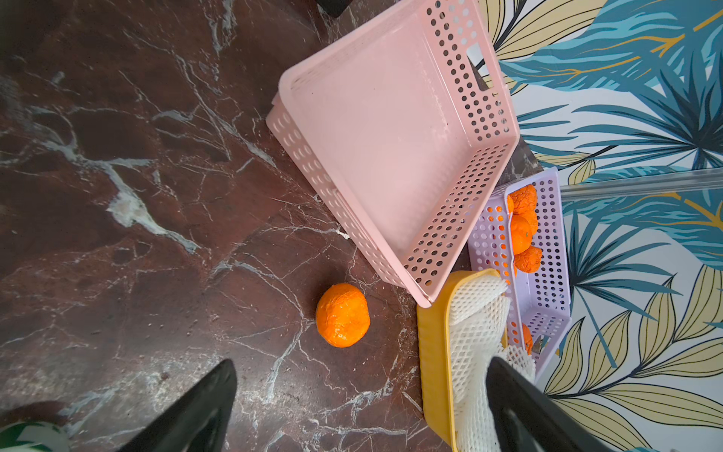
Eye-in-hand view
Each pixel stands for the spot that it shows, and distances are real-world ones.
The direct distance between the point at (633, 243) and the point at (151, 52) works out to 101.4 cm.
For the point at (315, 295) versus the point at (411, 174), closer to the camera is the point at (315, 295).
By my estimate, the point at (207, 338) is 22.8 cm from the camera.
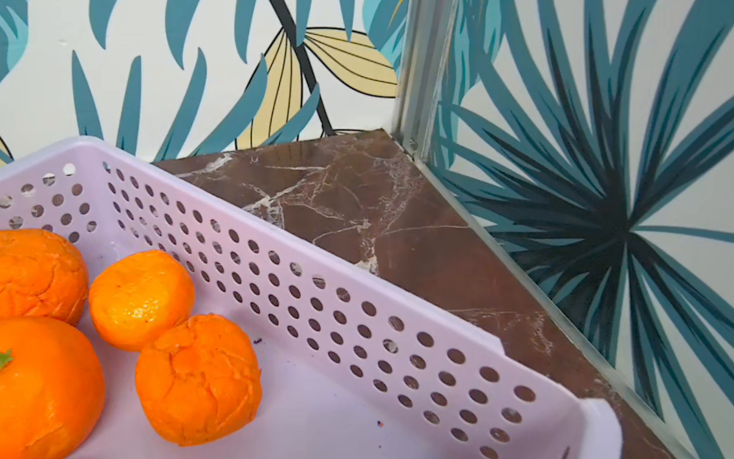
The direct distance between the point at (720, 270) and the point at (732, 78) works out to 9.8 cm.
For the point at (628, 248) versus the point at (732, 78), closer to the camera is the point at (732, 78).
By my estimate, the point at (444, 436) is 22.7 cm from the camera.
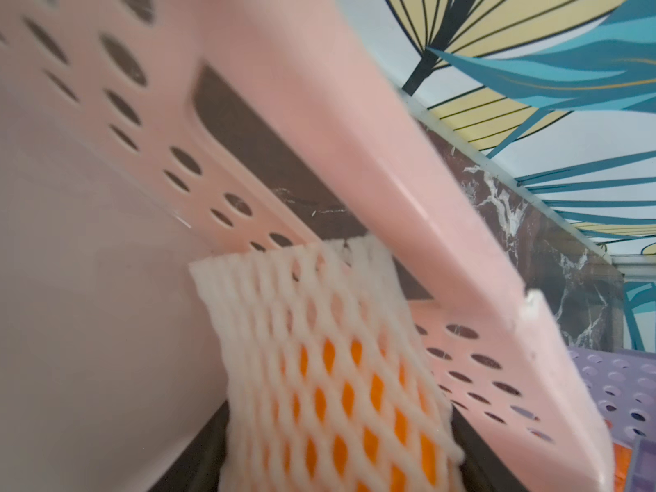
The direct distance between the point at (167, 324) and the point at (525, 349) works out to 10.5 cm.
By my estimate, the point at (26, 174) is 7.6 cm from the camera.
